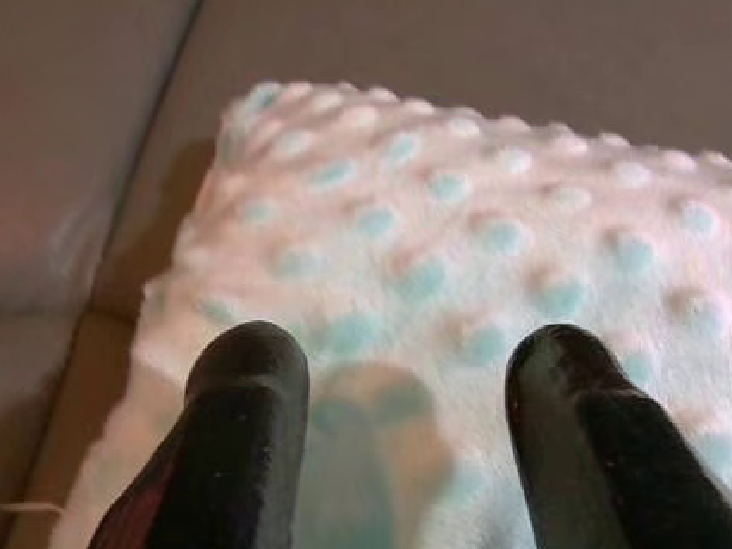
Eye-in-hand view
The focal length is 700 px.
> Which is nearest the camera out of the spot at pixel [43, 300] and the spot at pixel [400, 499]?
a. the spot at pixel [400, 499] b. the spot at pixel [43, 300]
a
> Judging from the image, how far is the spot at pixel [43, 300] from the spot at pixel [381, 129]?
a. 5.5 cm b. 25.0 cm c. 15.0 cm d. 9.1 cm
c
> Give an estimate of the distance between the spot at pixel [717, 274] and the spot at pixel [632, 253].
a. 1.9 cm b. 3.7 cm c. 7.0 cm
a
> distance from camera to the spot at pixel [421, 513]?
a. 5.6 cm b. 12.2 cm c. 2.6 cm
b
> Is the spot at pixel [381, 129] more remote from the camera than the spot at pixel [632, 253]?
a. Yes b. No
a
> Let me know the depth of the spot at pixel [717, 274].
a. 3.6 cm b. 1.7 cm c. 7.7 cm d. 16.2 cm
d
> the depth at the spot at pixel [545, 293]?
a. 33.0 cm b. 15.9 cm
b
